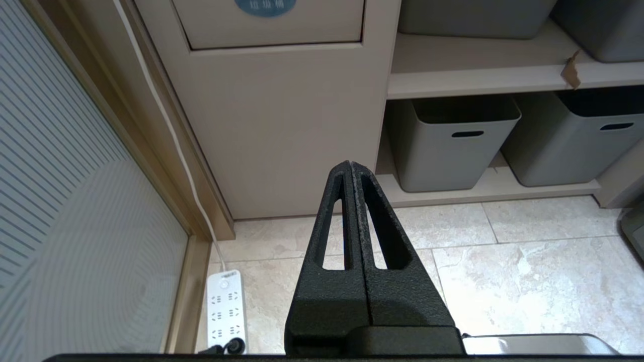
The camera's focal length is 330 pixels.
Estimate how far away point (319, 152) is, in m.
0.788
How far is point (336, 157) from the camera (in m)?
0.802
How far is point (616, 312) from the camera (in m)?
0.830
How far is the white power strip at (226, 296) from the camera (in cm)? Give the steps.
True size ≈ 18.3 cm
Edge pixels: (226, 271), (227, 342)
Apparent size = √((227 - 226)² + (342 - 271)²) = 71 px
Depth = focal length · true size / apparent size = 330 · 18.3 / 71 = 85.1 cm
